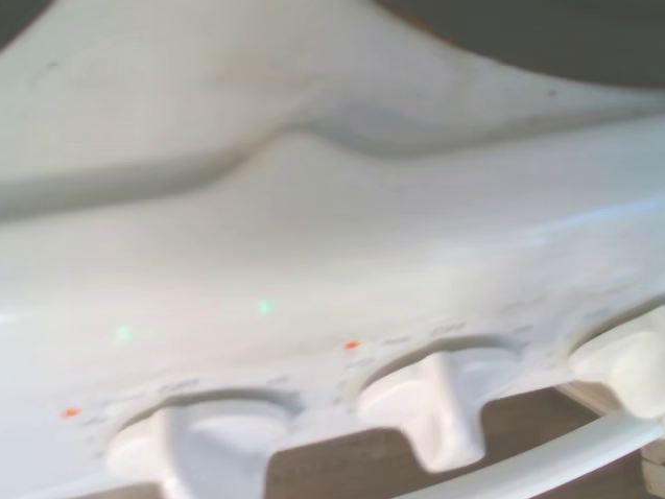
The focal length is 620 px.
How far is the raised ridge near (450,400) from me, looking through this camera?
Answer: It's 17.3 cm away.
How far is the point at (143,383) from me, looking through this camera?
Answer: It's 15.4 cm away.
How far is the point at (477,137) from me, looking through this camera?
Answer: It's 16.0 cm away.
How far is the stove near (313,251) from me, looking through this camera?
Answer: It's 13.7 cm away.
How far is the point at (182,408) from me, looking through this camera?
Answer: It's 16.6 cm away.
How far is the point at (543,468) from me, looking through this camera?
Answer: It's 28.5 cm away.
